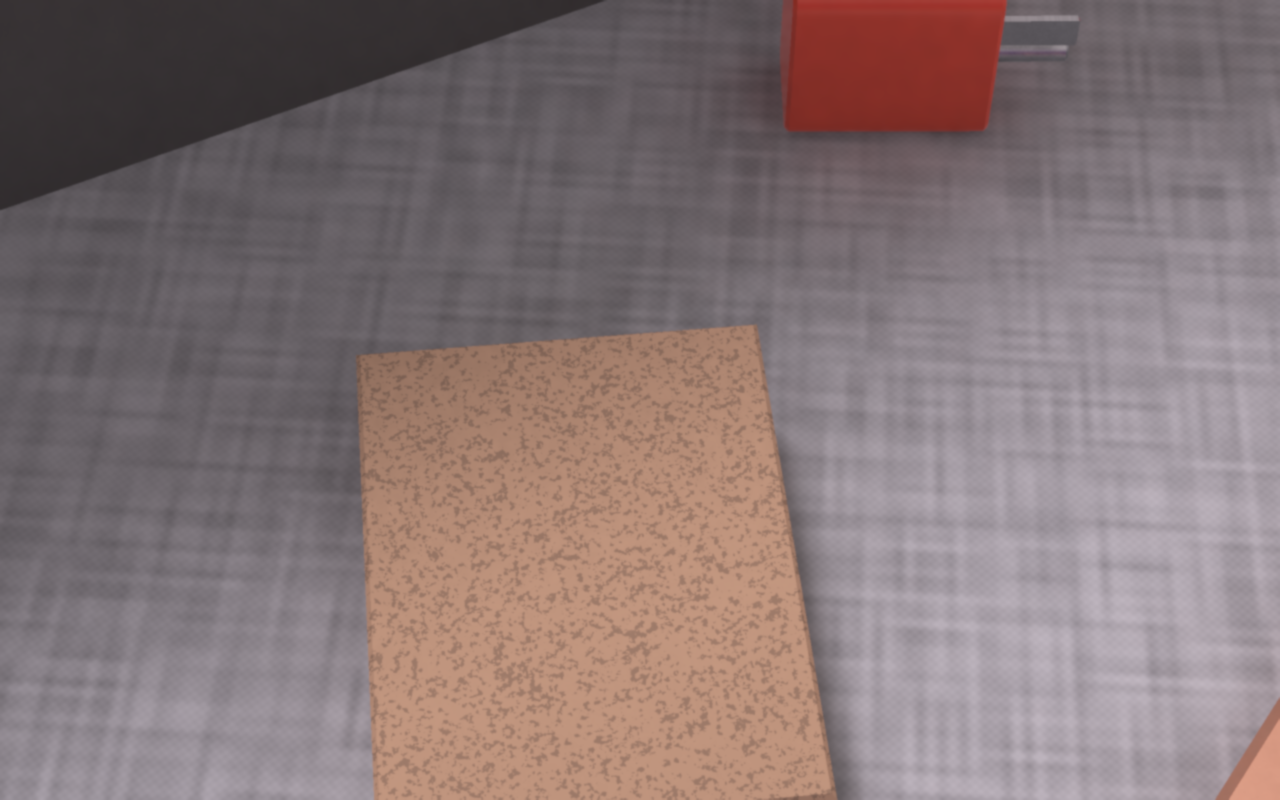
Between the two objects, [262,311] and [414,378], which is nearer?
[414,378]

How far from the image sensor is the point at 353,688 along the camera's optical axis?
41.9cm

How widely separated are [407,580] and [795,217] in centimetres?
12.4

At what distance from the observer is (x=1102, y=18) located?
1.703ft

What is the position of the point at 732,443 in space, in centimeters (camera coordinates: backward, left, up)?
(-41.9, -1.5, -0.7)

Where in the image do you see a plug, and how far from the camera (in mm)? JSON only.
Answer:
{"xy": [905, 61], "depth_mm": 480}

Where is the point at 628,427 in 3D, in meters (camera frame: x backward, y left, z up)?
(-0.421, 0.002, -0.005)

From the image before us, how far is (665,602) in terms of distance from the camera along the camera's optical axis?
40.0 cm

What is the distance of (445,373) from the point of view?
0.429 m

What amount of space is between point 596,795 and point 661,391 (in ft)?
0.255

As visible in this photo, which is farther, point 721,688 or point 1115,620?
point 1115,620

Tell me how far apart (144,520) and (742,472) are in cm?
10.6

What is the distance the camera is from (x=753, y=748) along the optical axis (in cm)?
38.4

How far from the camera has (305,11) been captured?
48.5cm

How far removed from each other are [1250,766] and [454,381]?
0.144 m

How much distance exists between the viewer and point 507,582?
402mm

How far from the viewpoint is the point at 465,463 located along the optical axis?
41.7 centimetres
